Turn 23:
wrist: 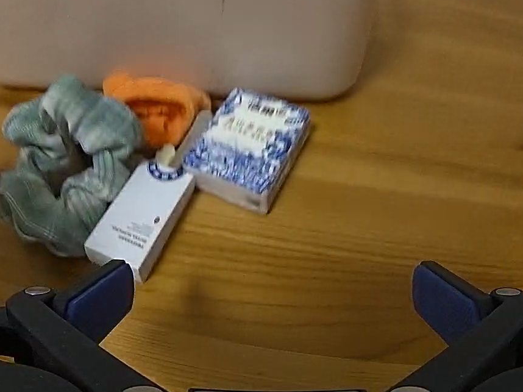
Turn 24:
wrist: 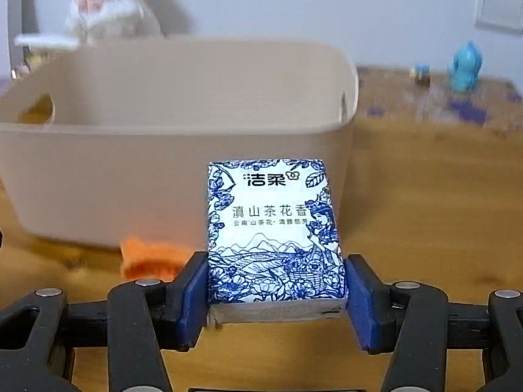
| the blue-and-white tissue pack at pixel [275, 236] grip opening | 41 millimeters |
